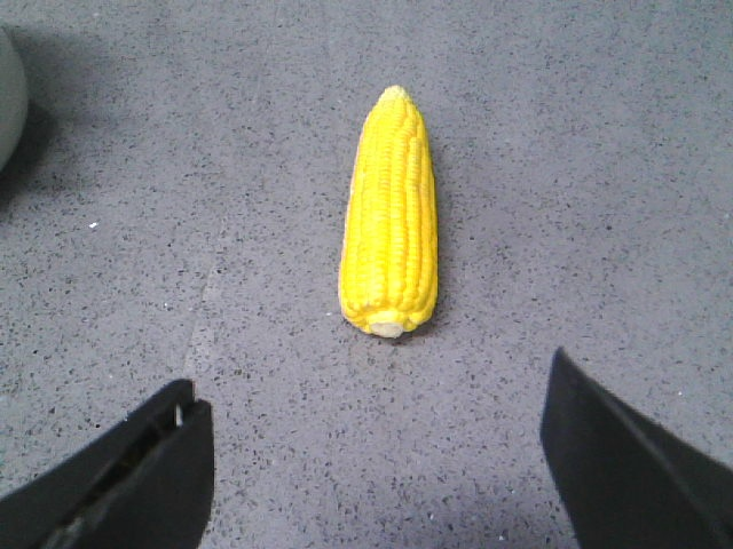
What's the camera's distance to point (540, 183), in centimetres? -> 36.9 cm
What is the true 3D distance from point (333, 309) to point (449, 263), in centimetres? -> 7.4 cm
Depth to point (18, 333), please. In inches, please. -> 12.2 in
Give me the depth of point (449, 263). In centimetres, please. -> 33.4 cm
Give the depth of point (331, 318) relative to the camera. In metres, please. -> 0.313 m
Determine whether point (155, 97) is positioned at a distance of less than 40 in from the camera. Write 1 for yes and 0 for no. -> 1
